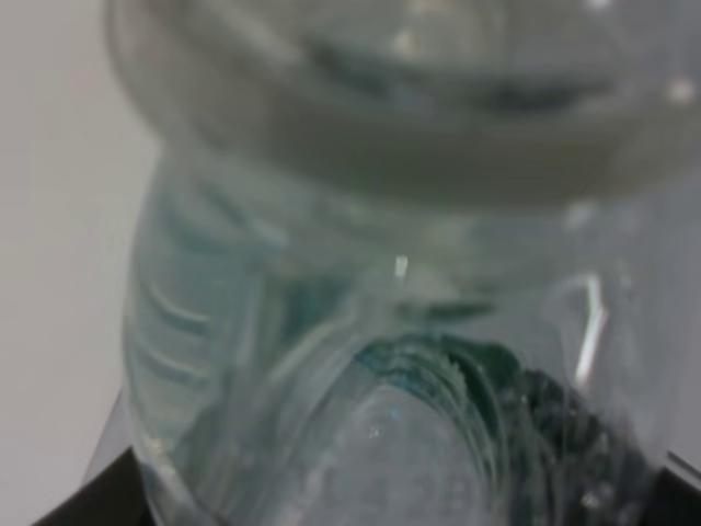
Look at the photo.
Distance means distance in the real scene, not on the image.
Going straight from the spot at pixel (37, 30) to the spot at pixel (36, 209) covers 0.070 m.
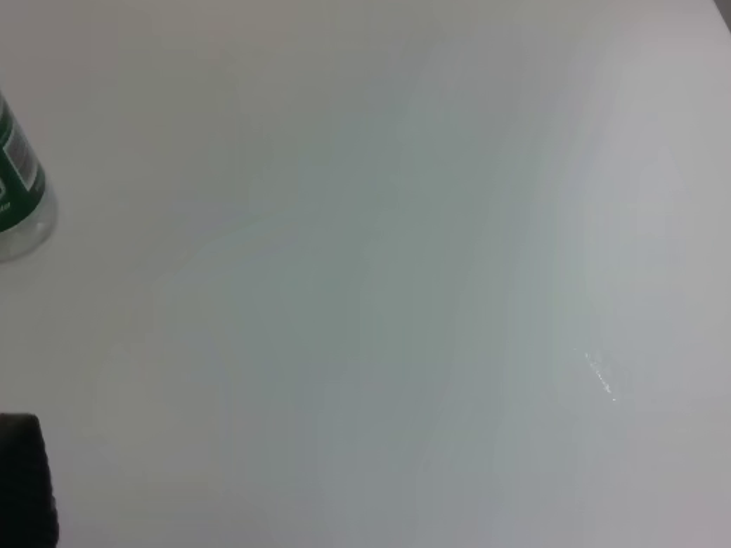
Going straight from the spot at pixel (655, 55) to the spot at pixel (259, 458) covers 0.346 m.
